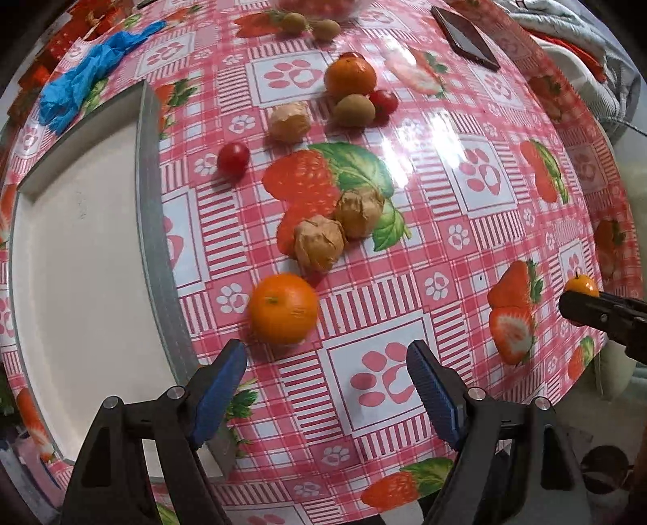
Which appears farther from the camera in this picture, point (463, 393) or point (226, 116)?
point (226, 116)

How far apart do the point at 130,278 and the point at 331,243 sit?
0.124m

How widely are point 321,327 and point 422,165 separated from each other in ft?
0.386

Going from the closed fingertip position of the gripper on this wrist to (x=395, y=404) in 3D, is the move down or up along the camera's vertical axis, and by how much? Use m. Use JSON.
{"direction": "down", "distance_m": 0.041}

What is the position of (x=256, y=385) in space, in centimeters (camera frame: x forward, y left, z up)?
(12.5, 3.8, -6.1)

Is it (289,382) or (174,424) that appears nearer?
(174,424)

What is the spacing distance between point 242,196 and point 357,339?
10.2 cm

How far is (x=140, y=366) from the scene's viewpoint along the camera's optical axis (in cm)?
11.7

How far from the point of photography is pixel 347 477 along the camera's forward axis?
124 mm

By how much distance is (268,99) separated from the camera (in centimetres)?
13.7

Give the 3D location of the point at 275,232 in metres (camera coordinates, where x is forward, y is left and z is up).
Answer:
(0.131, 0.027, 0.024)

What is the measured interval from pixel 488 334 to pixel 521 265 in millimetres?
59

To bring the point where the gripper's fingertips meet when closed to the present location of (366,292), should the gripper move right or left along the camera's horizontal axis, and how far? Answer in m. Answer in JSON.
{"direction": "right", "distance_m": 0.022}

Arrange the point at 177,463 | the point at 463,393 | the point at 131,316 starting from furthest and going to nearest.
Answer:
the point at 131,316, the point at 463,393, the point at 177,463

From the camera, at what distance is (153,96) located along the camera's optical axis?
0.111m

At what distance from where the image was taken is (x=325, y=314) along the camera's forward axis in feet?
0.428

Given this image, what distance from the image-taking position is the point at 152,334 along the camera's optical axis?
0.119 m

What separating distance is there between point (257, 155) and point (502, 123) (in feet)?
0.697

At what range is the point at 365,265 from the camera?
0.134 meters

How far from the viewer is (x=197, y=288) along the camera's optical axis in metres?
0.126

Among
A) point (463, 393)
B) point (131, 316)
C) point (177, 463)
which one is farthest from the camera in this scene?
point (131, 316)

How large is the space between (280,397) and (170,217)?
0.406 feet

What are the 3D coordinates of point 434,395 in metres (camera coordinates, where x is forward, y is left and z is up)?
(0.075, -0.038, -0.043)

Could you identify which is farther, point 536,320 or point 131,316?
point 536,320

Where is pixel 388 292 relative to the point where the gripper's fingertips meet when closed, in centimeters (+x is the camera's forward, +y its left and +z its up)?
(0.3, -3.4, 2.6)

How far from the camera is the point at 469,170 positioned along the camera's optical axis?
0.144 meters

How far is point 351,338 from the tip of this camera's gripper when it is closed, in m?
0.014
